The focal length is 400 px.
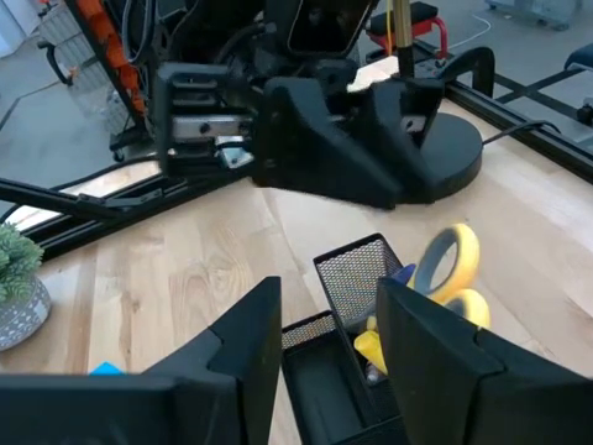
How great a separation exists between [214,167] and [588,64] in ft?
5.232

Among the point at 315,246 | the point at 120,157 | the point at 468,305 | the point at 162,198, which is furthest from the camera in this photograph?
the point at 120,157

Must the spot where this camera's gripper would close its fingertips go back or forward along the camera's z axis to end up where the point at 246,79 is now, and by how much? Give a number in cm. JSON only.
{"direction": "forward", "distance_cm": 10.0}

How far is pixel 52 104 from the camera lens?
3.841 metres

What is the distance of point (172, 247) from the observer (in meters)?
0.495

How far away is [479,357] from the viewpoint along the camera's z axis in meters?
0.063

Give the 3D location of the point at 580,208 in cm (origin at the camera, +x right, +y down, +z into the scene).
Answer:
(27.1, -1.4, 38.4)

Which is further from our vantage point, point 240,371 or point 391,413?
point 391,413

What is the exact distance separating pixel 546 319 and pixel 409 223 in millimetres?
155

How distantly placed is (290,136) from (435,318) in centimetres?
14.3

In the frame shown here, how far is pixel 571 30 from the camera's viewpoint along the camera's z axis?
237.1 cm

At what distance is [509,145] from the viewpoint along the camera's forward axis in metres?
0.475

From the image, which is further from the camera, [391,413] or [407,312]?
[391,413]

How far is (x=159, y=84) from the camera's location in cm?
17.7

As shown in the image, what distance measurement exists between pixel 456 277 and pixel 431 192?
42 millimetres

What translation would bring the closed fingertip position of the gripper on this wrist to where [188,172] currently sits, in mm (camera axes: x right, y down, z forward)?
(-66, -46, 101)

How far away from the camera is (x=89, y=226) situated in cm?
54.1

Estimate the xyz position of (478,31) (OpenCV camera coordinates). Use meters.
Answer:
(1.216, -1.275, 2.677)

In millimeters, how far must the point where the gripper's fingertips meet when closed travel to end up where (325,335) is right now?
251

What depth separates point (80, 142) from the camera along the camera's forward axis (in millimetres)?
2951

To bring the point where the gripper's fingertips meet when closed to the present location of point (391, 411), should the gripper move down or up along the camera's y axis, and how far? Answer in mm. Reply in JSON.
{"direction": "down", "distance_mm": 115}

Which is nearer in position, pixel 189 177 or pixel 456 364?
pixel 456 364

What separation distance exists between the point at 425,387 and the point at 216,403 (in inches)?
1.79

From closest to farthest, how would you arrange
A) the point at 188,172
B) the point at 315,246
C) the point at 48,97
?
1. the point at 188,172
2. the point at 315,246
3. the point at 48,97

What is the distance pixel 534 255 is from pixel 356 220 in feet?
0.572

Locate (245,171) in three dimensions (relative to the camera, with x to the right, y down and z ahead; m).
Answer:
(-0.072, -0.072, 0.559)

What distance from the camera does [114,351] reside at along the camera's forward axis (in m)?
0.399
